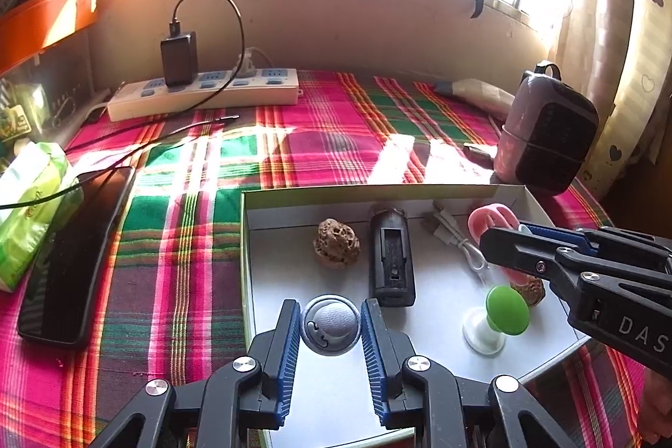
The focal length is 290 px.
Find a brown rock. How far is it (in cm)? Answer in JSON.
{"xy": [336, 243], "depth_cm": 16.4}
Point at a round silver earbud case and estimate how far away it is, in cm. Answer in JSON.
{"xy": [330, 324], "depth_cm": 9.8}
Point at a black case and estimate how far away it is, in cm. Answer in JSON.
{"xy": [390, 262], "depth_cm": 16.8}
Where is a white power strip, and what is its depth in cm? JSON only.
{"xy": [206, 94], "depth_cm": 29.6}
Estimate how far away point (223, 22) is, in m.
0.357
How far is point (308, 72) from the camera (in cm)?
41.5
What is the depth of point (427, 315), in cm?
17.0
